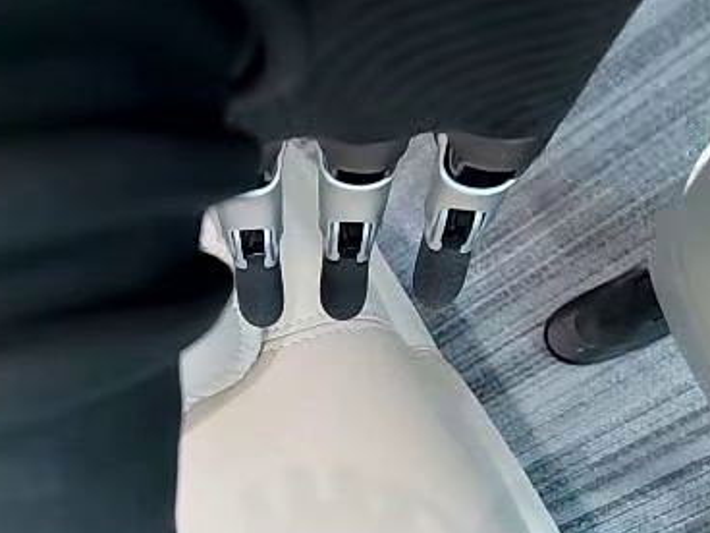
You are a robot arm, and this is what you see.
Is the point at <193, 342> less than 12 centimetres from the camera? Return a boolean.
True
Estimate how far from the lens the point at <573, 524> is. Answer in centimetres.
54.6 centimetres.
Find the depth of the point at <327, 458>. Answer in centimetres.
26.0 centimetres.
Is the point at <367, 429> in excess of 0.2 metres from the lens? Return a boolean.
True
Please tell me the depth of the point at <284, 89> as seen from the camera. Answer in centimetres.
7.5 centimetres.
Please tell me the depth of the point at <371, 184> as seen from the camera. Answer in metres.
0.150 metres.
